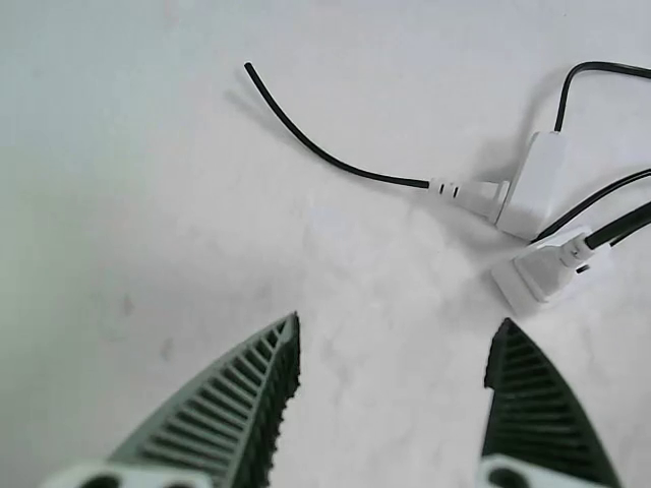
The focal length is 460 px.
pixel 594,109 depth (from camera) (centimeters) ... 26.9
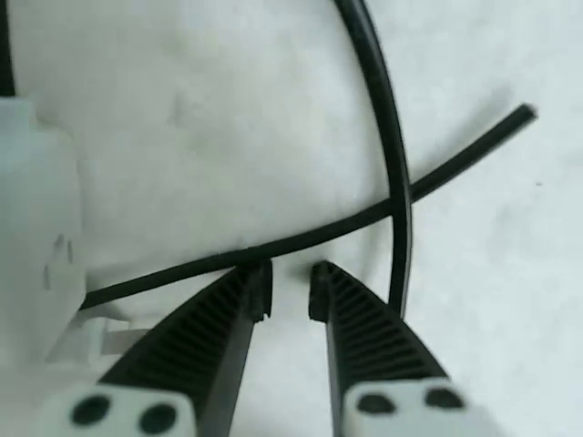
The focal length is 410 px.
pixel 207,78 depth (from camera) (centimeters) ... 10.7
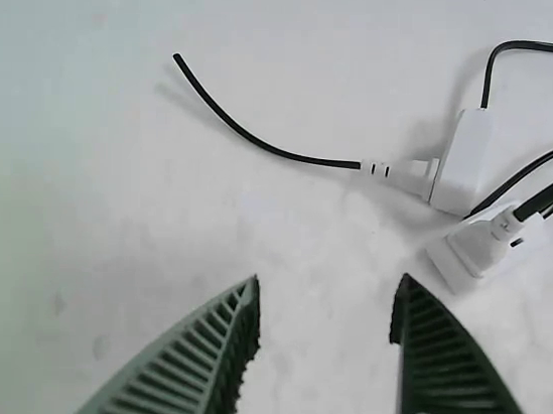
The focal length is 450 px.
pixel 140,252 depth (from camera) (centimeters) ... 22.9
